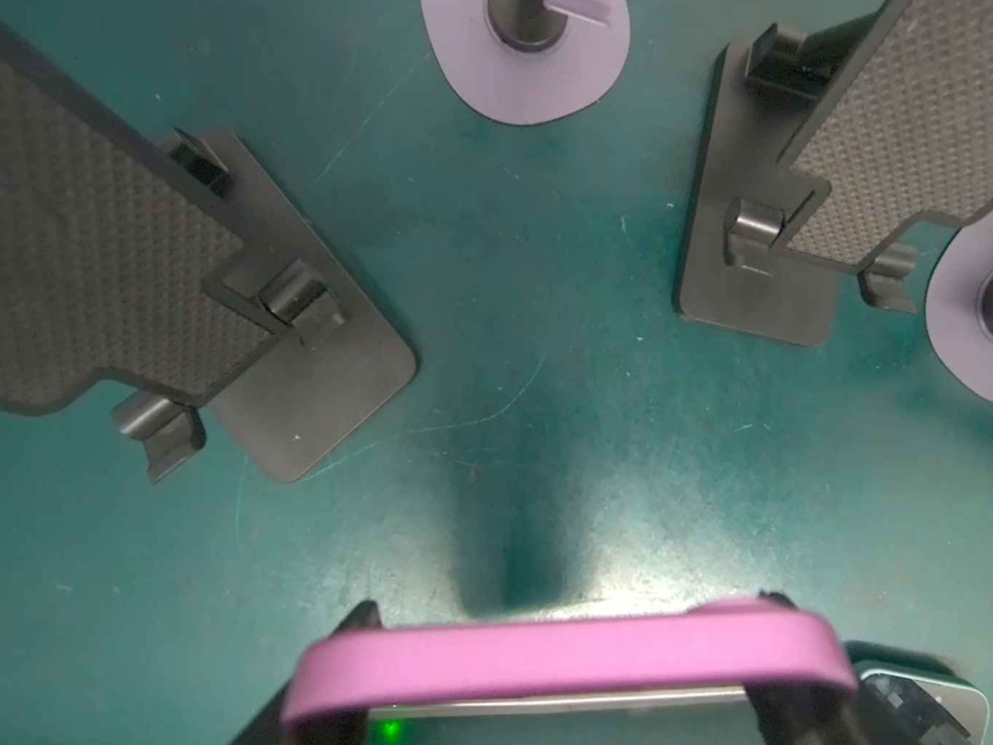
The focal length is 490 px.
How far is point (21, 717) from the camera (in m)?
0.186
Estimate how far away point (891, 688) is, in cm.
22.5
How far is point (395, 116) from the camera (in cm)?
19.7
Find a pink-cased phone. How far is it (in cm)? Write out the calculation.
Location: (736, 640)
Edges: (293, 677), (838, 642)
Size in the image = sqrt((838 - 293)^2 + (677 - 642)^2) = 546 px
Physical size: about 6.8 cm
Depth = focal length * physical size / size in the image = 490 * 6.8 / 546 = 6.1 cm
